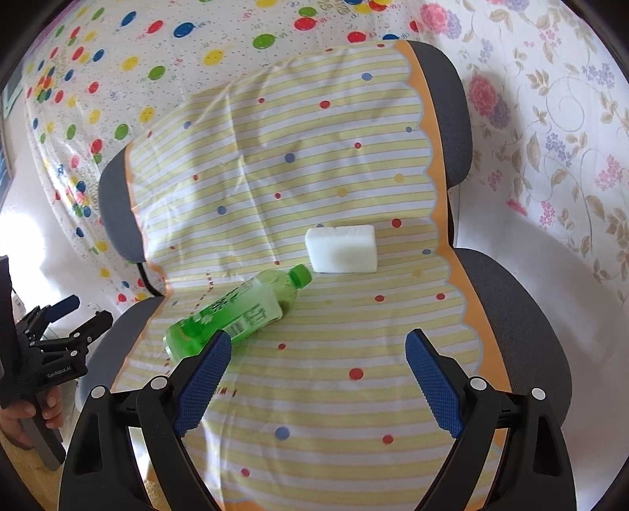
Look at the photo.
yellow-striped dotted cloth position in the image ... column 299, row 189
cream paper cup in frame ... False.
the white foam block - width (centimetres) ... 7.4
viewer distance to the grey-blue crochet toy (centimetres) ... No grey-blue crochet toy visible.
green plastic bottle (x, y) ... column 236, row 311
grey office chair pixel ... column 523, row 315
